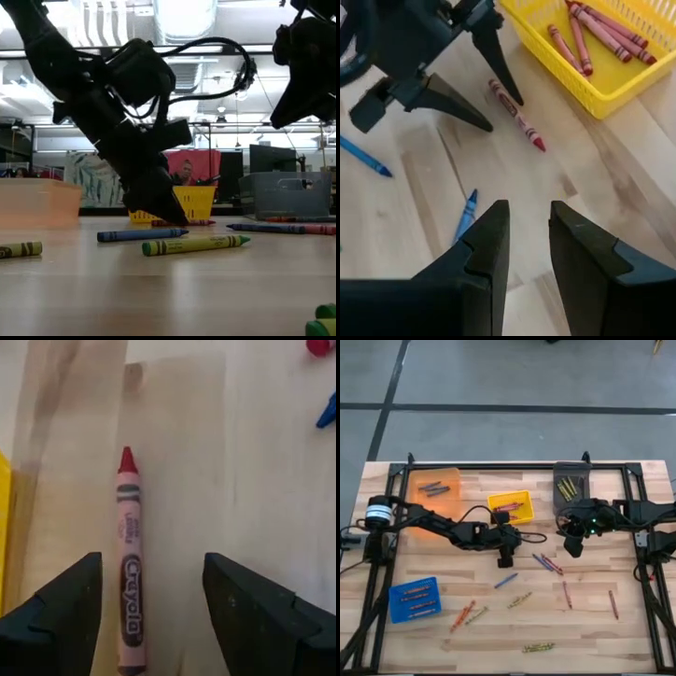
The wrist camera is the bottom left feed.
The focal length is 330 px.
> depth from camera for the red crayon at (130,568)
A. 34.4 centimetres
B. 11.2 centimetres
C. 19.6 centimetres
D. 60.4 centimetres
B
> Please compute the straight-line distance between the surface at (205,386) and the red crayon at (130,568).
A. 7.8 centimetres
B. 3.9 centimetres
A
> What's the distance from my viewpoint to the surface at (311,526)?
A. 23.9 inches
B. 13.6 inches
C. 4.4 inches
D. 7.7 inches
C
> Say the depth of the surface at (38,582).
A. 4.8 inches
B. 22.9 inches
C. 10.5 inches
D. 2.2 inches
A
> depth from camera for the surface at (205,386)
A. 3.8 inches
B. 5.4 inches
B
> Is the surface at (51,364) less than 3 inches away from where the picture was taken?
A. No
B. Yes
A
